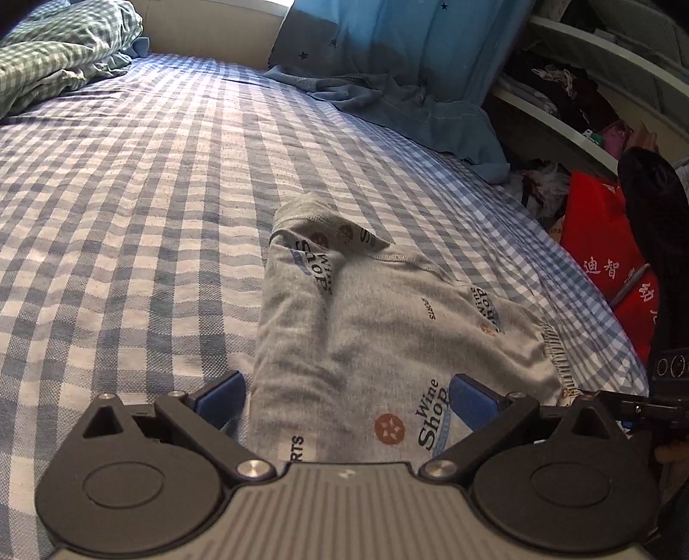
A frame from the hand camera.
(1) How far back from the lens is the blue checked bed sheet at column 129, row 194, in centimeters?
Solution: about 21.4 centimeters
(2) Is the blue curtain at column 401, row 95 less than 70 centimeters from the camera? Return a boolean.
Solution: false
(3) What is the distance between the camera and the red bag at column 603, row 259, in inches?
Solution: about 23.8 inches
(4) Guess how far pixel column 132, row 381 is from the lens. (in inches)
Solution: about 4.8 inches
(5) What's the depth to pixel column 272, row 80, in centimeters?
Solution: about 80.1 centimeters
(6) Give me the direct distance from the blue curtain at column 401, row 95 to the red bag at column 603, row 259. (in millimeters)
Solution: about 969 millimeters
